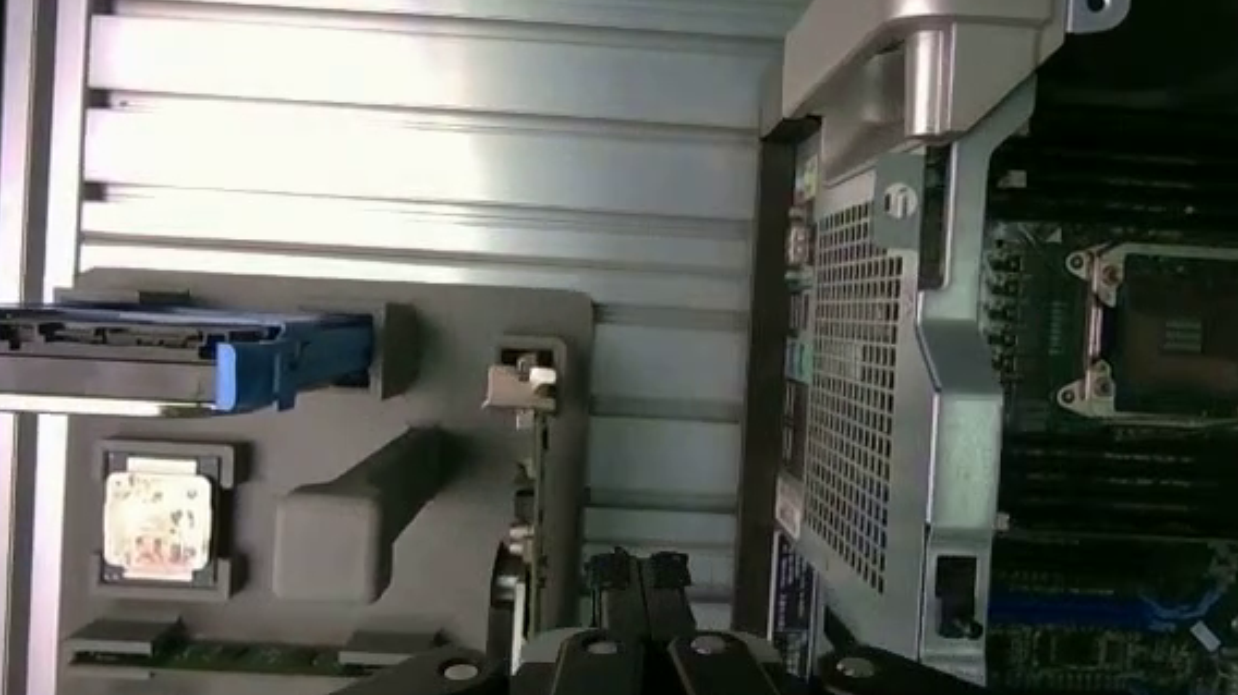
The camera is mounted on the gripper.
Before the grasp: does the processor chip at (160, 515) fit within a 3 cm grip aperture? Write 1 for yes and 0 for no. 0
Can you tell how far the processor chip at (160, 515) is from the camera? approximately 34.7 cm
